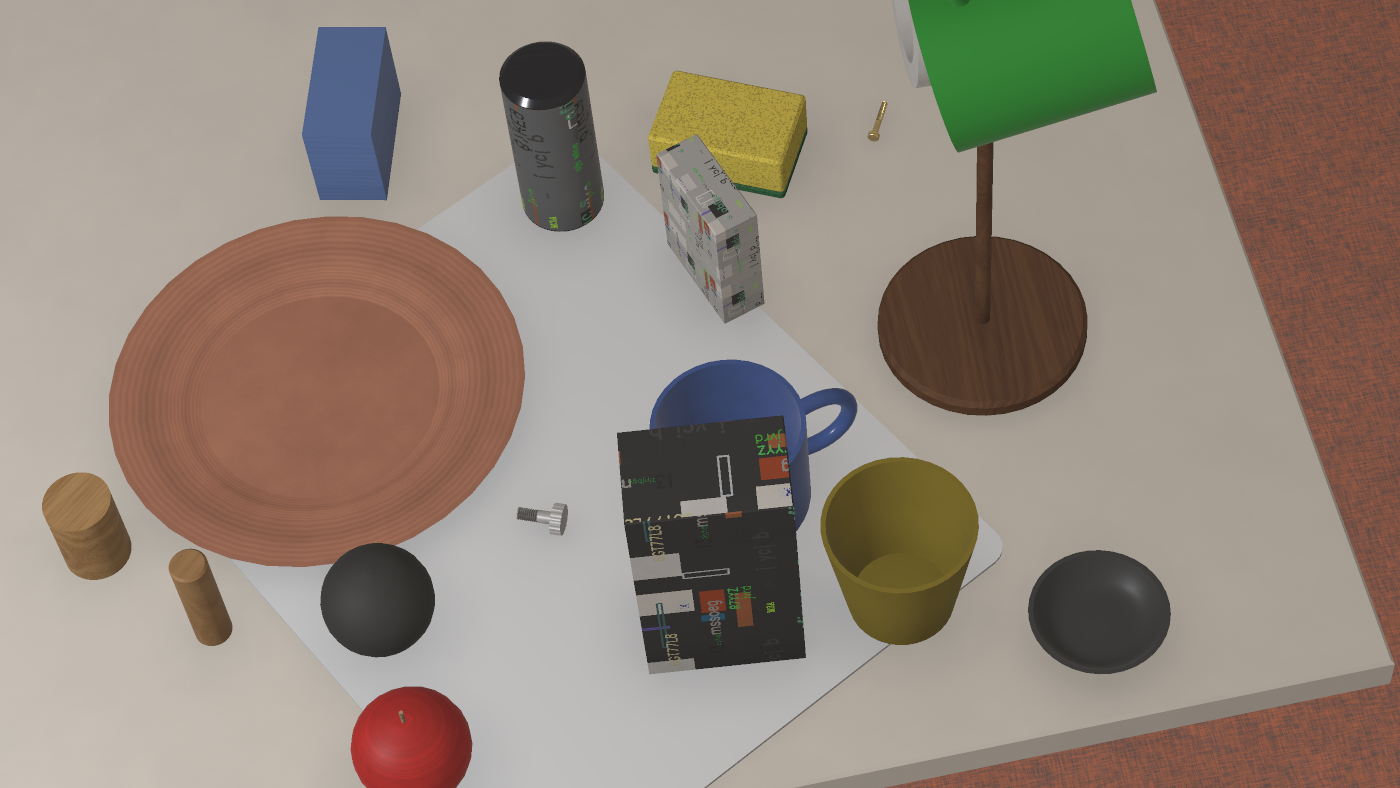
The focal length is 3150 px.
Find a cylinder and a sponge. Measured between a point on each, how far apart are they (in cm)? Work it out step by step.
Cylinder: pixel (87, 526), depth ≈ 185.3 cm
Sponge: pixel (734, 128), depth ≈ 200.8 cm
Offset in the image plane ≈ 45.6 cm
Depth offset = 200.8 − 185.3 = 15.5 cm
Distance = √(offset in the image plane² + depth offset²) = √(45.6² + 15.5²) = 48.2 cm
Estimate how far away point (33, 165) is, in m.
2.078
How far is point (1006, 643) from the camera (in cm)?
183.6
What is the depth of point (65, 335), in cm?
200.1
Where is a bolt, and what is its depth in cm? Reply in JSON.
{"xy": [874, 132], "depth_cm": 203.7}
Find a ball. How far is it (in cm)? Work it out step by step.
Pixel: (377, 600)
Edges: (337, 560), (417, 640)
Size in the image = √((417 − 337)² + (640 − 560)²) = 113 px
Actual size ≈ 6.5 cm
Distance = focal length × actual size / size in the image = 3150 × 6.5 / 113 = 181.2 cm
